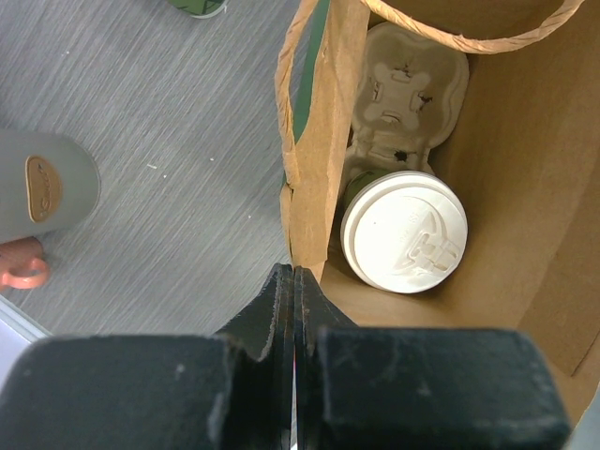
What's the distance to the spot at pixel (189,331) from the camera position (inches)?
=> 17.0
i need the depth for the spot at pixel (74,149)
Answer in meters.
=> 0.383
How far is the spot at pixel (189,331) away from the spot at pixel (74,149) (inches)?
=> 9.3
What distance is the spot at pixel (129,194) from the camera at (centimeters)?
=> 40.7
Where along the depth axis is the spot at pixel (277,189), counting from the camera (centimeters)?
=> 39.7
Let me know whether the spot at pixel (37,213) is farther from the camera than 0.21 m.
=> Yes.
